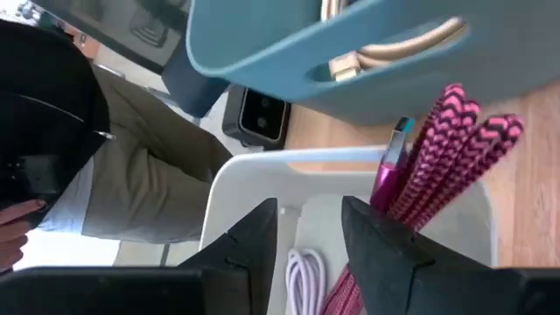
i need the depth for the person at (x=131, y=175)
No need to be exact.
~22 inches
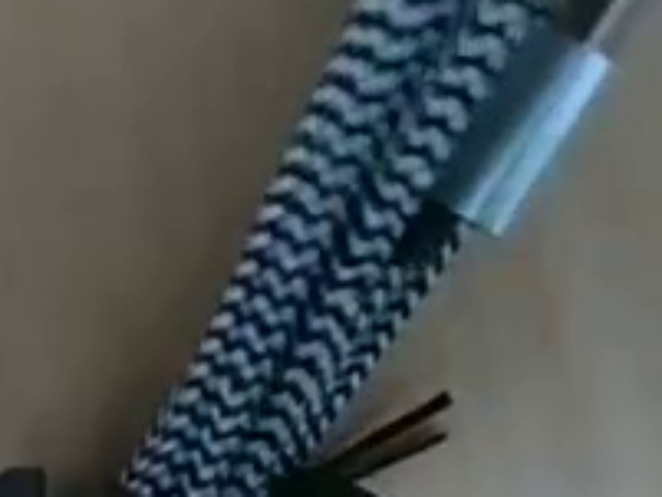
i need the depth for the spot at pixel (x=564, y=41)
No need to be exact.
~4 inches
